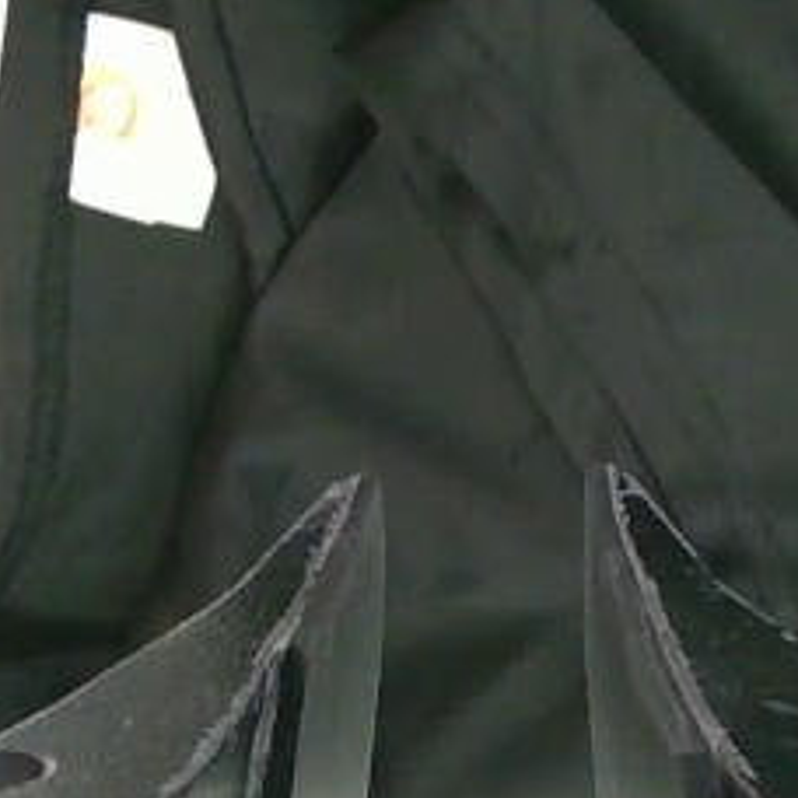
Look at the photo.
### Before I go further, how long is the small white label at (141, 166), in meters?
0.031 m

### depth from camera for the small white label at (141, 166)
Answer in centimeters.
22.9 cm

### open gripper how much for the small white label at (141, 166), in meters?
0.020 m

